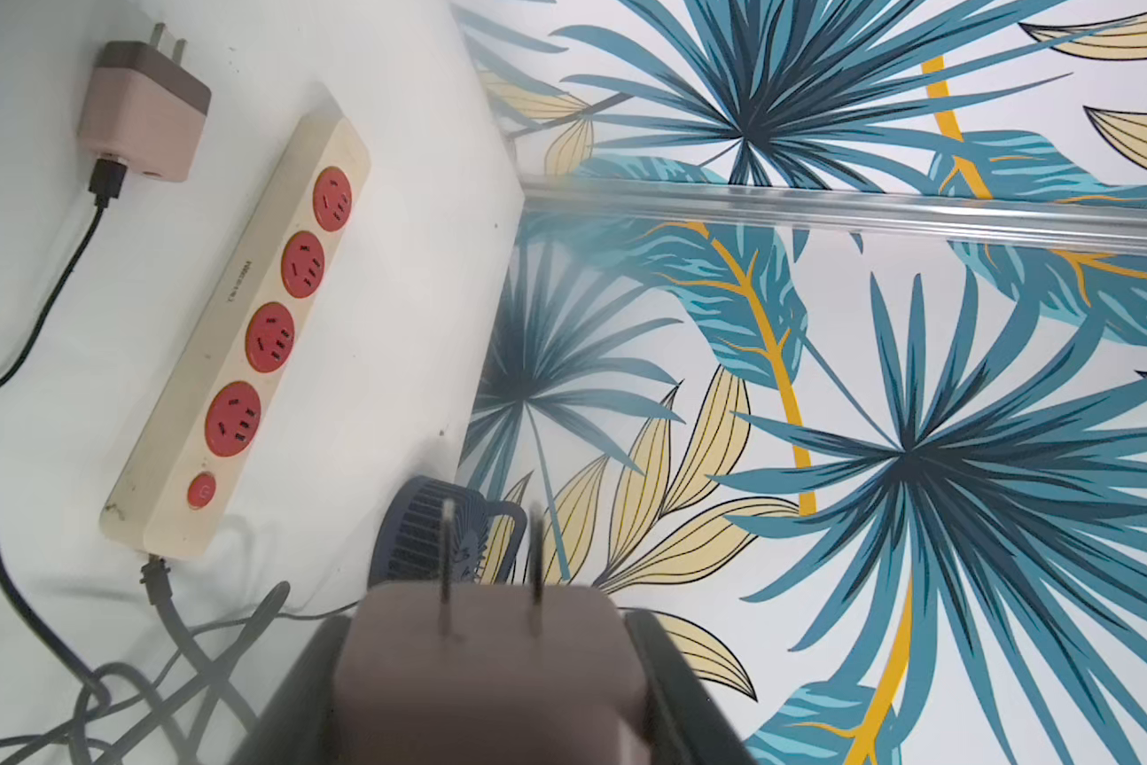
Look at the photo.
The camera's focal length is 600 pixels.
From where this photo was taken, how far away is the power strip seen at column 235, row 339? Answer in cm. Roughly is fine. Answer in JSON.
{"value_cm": 31}
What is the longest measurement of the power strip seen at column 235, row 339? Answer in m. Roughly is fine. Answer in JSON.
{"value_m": 0.25}
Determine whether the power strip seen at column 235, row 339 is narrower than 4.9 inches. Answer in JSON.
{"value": true}
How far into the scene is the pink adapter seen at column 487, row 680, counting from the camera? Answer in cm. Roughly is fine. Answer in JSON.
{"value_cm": 7}
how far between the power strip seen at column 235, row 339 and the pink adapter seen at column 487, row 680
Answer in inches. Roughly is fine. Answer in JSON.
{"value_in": 11}
